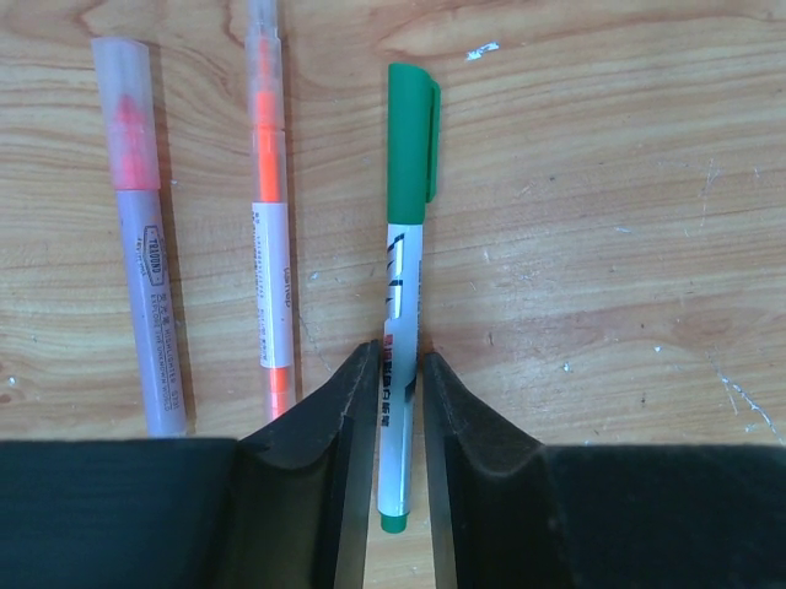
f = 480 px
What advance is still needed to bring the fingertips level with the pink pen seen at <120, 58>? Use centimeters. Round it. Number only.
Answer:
5
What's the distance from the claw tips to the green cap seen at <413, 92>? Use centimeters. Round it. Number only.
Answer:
8
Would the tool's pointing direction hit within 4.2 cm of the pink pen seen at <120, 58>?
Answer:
no
